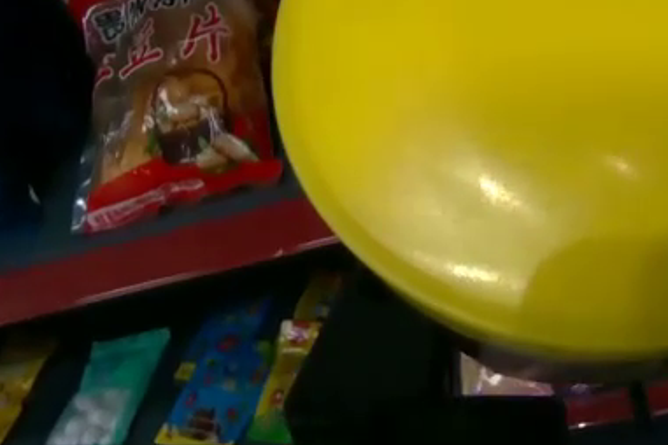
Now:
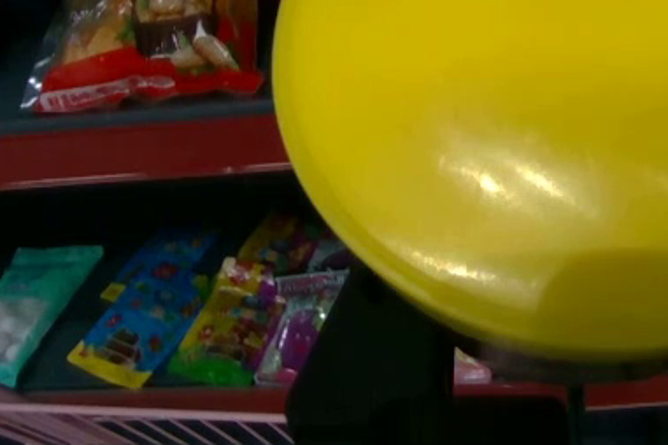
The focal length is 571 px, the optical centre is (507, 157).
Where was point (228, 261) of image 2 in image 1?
[286, 324]
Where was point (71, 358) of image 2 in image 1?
[158, 440]
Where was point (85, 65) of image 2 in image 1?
[121, 181]
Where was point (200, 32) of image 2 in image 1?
[217, 131]
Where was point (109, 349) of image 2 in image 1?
[191, 427]
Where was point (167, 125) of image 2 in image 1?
[203, 224]
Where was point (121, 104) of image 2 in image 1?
[160, 211]
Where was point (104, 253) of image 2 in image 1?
[171, 335]
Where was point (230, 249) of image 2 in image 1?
[285, 312]
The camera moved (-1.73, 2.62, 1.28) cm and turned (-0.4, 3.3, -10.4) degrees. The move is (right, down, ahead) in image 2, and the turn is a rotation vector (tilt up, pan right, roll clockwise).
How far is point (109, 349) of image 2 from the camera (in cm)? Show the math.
Match in image 1: (191, 427)
Lens distortion: small
Without the rotation = (191, 427) rotated by (0.4, -3.3, 10.4) degrees = (102, 366)
Shift in y = 366 - 349 = 17 px
Pixels from centre = 366 - 157 = 209 px
Depth = (focal length * move down - pixels from centre * move ahead) / shift = (571 * 2.62 - 209 * 1.28) / 17 = (1496.02 - 267.52) / 17 = 1228.5 / 17 = 72.3 cm
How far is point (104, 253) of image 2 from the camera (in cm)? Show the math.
Match in image 1: (171, 335)
Lens distortion: small
Without the rotation = (171, 335) rotated by (0.4, -3.3, 10.4) degrees = (98, 269)
Shift in y = 269 - 253 = 16 px
Pixels from centre = 269 - 157 = 112 px
Depth = (focal length * move down - pixels from centre * move ahead) / shift = (571 * 2.62 - 112 * 1.28) / 16 = (1496.02 - 143.36) / 16 = 1352.66 / 16 = 84.5 cm
